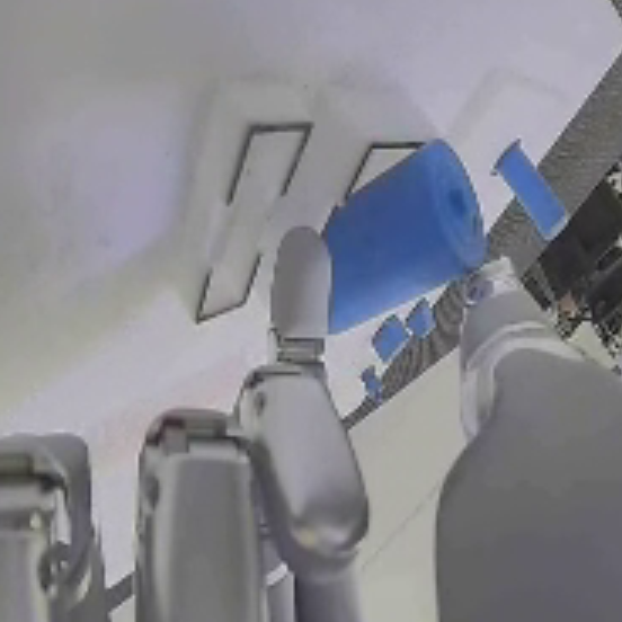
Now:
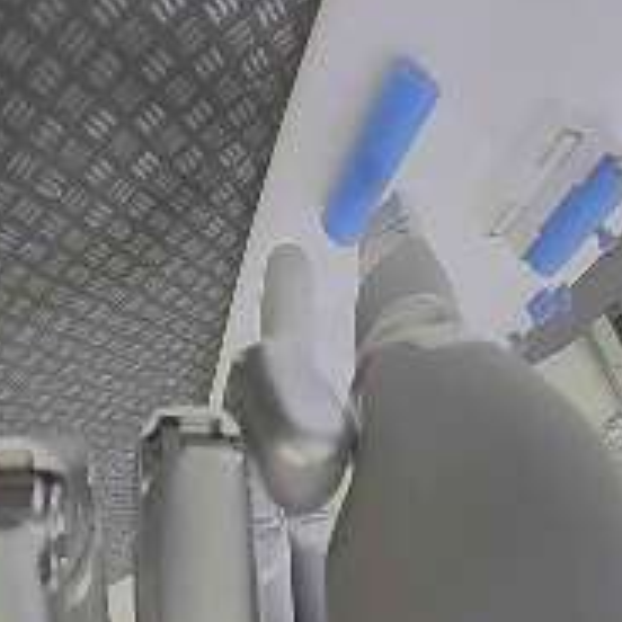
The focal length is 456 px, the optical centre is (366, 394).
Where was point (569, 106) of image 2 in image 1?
[288, 84]
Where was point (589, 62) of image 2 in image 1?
out of view
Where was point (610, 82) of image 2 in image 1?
[372, 24]
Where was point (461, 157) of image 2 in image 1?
[68, 244]
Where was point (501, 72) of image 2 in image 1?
[53, 83]
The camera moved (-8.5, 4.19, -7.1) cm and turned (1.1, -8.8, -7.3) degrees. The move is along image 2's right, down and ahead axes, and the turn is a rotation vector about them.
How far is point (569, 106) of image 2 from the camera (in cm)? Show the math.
In image 1: (288, 84)
Lens distortion: too large to triangulate
Estimated depth ≈ 17.4 cm
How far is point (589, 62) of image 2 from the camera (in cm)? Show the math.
In image 1: out of view, so can't triangulate
Estimated depth ≈ 15.7 cm
